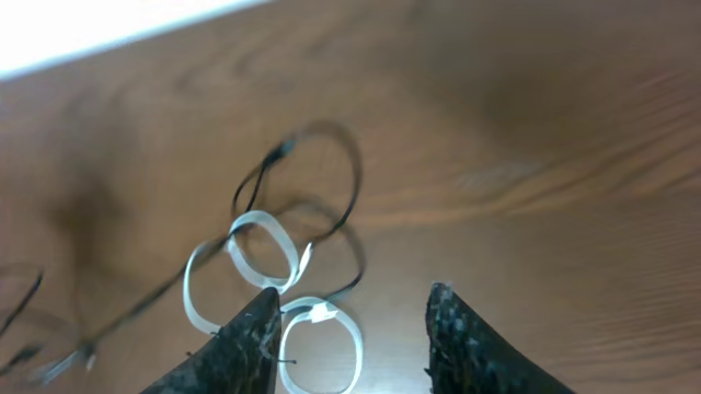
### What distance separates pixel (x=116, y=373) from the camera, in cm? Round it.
44

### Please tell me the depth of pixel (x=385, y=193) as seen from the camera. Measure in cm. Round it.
41

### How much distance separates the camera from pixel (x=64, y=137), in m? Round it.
0.54

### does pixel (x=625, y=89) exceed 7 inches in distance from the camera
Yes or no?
Yes.

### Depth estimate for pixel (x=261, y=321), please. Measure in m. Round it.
0.09

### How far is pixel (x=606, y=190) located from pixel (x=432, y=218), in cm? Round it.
17

